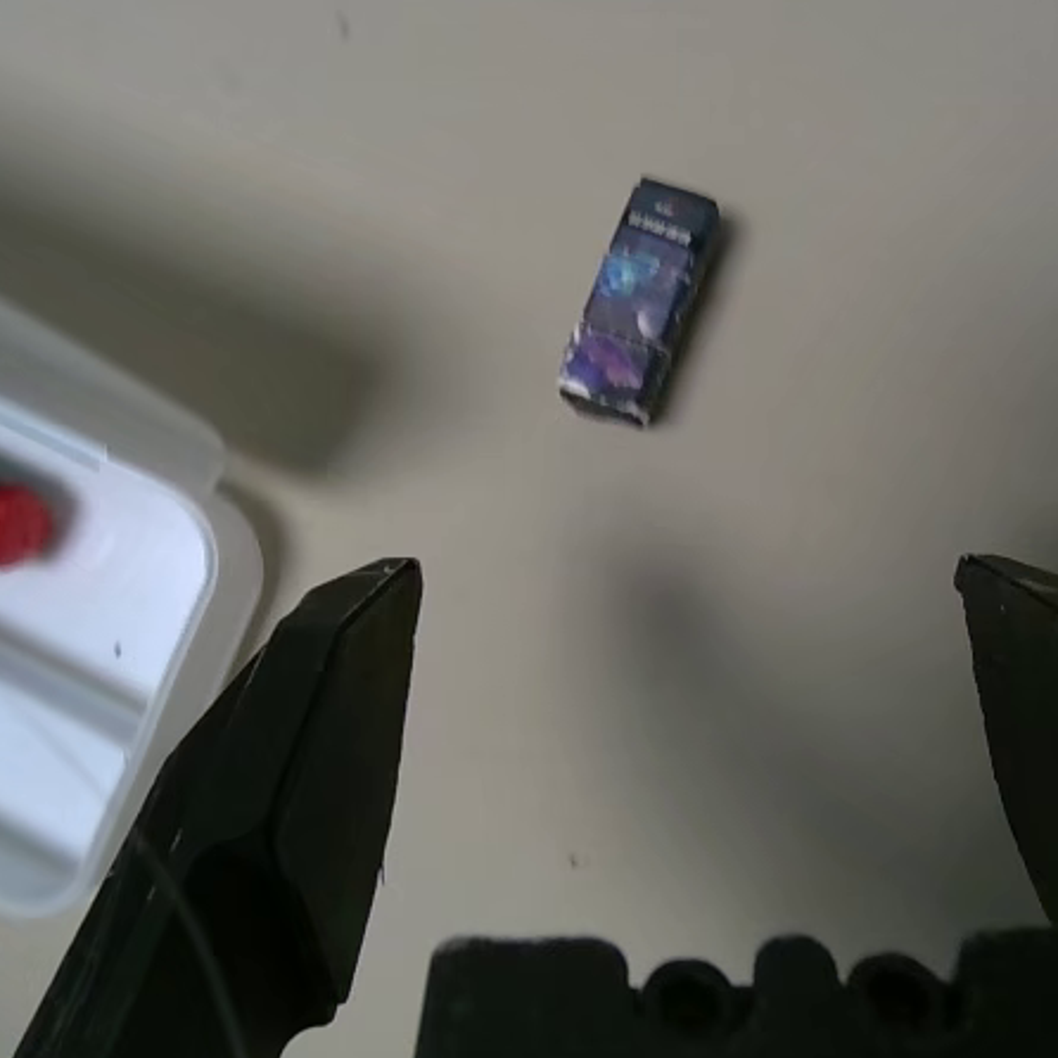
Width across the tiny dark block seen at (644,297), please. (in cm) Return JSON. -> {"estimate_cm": 2}
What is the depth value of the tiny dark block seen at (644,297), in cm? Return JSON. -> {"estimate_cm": 16}
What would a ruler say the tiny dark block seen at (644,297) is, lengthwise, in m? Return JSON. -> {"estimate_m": 0.04}
